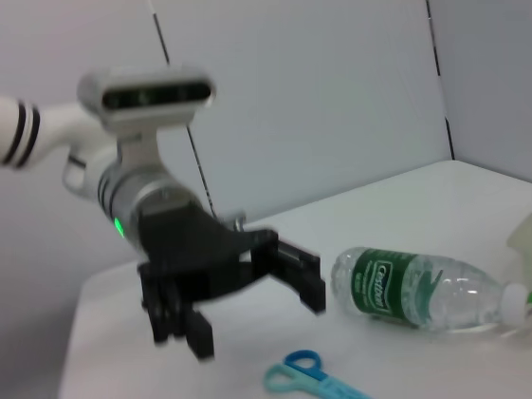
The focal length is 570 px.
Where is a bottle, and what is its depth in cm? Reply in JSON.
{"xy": [437, 294], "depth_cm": 47.2}
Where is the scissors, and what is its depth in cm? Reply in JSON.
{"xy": [310, 380], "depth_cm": 45.9}
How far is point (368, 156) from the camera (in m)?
0.938
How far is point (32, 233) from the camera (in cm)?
82.8
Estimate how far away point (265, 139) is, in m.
0.887
